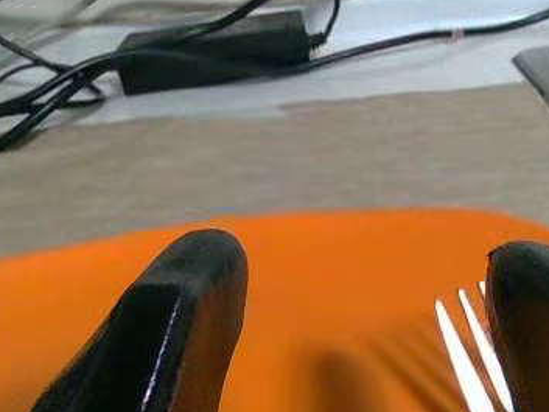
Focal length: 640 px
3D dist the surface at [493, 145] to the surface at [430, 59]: 14.9cm
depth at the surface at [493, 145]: 29.9cm
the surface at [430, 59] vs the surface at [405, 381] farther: the surface at [430, 59]
